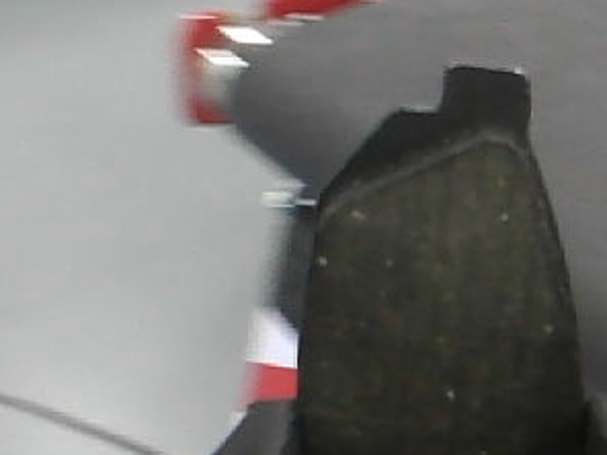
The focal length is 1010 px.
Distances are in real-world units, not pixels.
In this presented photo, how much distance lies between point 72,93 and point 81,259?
59.2 centimetres

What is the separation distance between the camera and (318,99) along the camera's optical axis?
722 millimetres

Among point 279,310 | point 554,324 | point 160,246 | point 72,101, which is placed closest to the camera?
point 554,324

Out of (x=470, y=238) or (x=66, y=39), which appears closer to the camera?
(x=470, y=238)

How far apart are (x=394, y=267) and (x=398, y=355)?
0.41 inches

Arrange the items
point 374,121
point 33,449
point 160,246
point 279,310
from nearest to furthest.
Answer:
point 374,121 → point 279,310 → point 33,449 → point 160,246

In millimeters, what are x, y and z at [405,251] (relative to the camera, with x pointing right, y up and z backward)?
(12, -3, -119)

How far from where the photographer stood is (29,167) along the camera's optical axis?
2138 millimetres

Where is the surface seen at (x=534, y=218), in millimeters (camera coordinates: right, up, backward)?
(27, 1, -118)

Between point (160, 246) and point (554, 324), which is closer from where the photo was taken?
point (554, 324)

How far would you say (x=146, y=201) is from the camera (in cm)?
205.2

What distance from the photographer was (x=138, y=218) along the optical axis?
2010 millimetres

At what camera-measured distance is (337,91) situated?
0.719 m

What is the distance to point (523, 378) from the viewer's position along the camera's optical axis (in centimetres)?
11.7

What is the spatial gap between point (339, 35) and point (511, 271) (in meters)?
0.680

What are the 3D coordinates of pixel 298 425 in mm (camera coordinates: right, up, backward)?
(-1, -23, -120)

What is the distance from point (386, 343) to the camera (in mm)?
119

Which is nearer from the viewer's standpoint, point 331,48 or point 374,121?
point 374,121

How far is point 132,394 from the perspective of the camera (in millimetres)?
1648

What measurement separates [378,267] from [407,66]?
634mm

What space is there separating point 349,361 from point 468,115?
34 mm

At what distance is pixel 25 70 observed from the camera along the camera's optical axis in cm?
244.0
